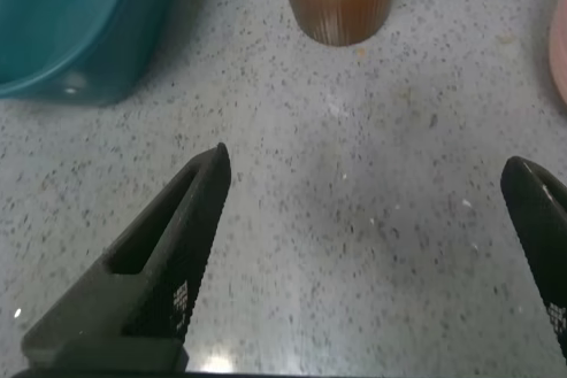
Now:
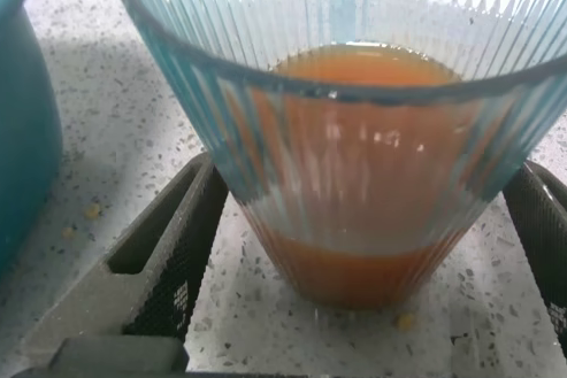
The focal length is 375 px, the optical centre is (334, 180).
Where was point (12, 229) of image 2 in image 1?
out of view
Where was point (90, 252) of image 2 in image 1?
[203, 14]
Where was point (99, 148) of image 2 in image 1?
out of view
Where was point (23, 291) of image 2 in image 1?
[175, 30]
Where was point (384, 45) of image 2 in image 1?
out of view
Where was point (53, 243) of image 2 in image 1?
[184, 8]
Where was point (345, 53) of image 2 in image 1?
out of view
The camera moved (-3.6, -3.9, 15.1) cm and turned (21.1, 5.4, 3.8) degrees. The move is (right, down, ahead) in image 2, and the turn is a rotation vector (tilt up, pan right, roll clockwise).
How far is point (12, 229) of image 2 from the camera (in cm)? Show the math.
In image 1: out of view, so can't triangulate
Depth by eye ≈ 12.7 cm
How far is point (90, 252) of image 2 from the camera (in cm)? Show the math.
In image 1: (203, 14)
Lens distortion: small
With the camera's turn undone = (203, 14) rotated by (-21.1, -5.4, -3.8) degrees = (169, 168)
Parallax in y = 168 - 252 = -84 px
Pixels from centre = 168 - 180 = -12 px
Depth = (focal length · move down - pixels from centre · move ahead) / parallax = (375 · (-3.9) - (-12) · 15.1) / (-84) = (-1462.5 - (-181.2)) / (-84) = -1281.3 / (-84) = 15.3 cm
